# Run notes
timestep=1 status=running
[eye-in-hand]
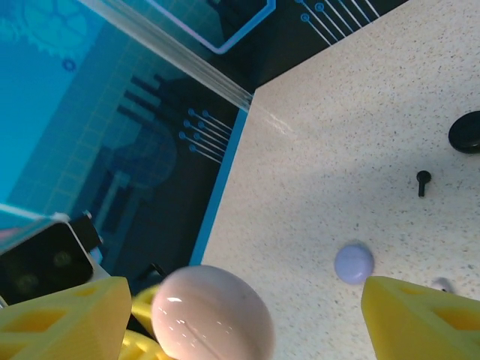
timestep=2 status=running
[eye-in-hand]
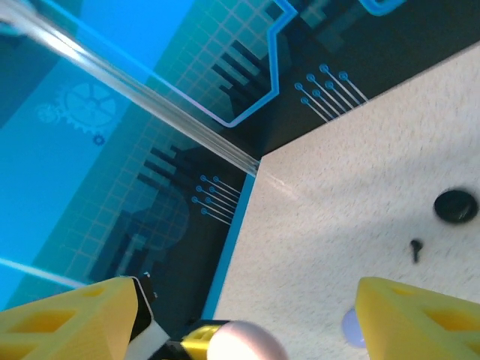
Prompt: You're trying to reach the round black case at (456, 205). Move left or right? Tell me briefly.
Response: Right, I think.

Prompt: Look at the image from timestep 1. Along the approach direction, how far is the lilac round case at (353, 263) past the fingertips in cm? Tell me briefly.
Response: Approx. 21.3 cm.

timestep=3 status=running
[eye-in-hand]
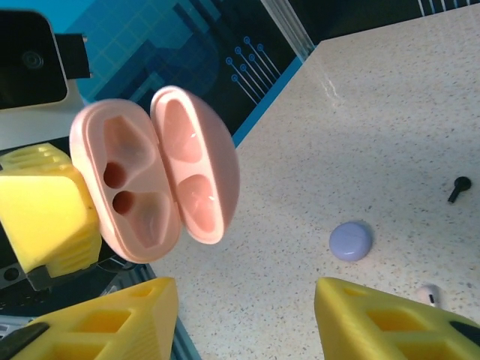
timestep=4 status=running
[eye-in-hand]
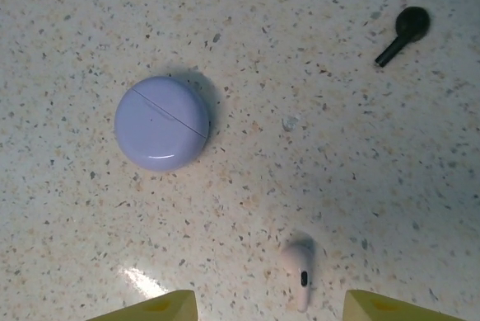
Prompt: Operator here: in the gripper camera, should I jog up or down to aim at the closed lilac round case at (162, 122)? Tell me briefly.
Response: The gripper should go up.

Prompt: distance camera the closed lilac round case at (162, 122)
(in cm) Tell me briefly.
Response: About 16.0 cm.

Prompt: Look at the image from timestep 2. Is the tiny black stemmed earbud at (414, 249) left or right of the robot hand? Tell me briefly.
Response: Right for the tiny black stemmed earbud at (414, 249).

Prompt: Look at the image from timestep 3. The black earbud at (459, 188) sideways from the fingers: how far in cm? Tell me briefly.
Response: Probably 23.2 cm to the right.

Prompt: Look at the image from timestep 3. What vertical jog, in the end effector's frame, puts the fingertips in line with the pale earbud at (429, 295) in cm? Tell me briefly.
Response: 14.0 cm down in the tool frame.

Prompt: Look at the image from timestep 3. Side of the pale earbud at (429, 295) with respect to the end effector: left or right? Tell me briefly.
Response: From what I can see, right.

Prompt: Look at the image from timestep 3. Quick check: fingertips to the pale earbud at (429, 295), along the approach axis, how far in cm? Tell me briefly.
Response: About 12.8 cm along the axis.

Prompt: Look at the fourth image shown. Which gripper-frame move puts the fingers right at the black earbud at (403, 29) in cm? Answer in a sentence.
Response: The fingertips need to go 6.6 cm to the right, 7.1 cm up and 10.5 cm forward.

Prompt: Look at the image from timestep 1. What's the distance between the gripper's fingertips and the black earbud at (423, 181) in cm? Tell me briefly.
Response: 33.3 cm away.

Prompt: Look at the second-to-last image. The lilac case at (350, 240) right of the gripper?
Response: Yes.

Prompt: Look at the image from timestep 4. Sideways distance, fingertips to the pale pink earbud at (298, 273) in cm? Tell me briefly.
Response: 1.5 cm to the right, approximately.

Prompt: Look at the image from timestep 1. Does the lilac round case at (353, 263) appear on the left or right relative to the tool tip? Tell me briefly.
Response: For the lilac round case at (353, 263), it's right.

